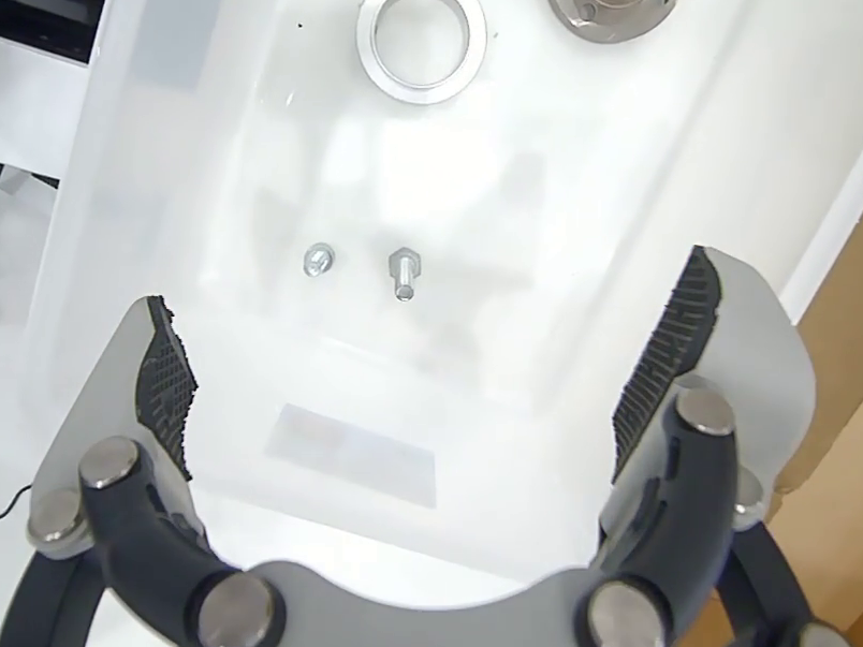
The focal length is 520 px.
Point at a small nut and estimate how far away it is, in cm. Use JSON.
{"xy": [318, 255], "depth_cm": 22.4}
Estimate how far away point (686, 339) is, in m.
0.093
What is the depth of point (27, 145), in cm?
56.6
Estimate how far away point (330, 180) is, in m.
0.219
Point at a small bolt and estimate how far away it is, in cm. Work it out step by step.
Location: (403, 273)
Edge pixels: (404, 247), (404, 300)
Span in the image = 300 - 247 = 53 px
Physical span ~ 2.3 cm
Distance = focal length * physical span / span in the image = 520 * 2.3 / 53 = 22.6 cm
